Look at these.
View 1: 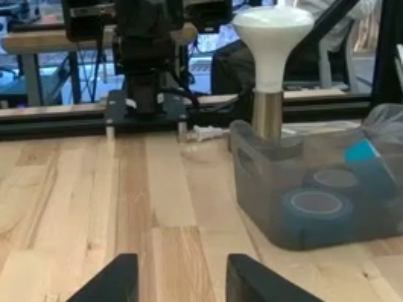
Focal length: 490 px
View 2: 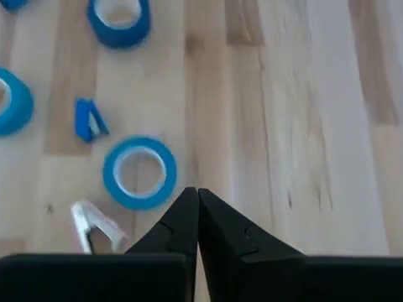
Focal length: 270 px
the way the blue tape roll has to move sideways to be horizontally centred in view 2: right.
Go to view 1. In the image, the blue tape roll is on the right.
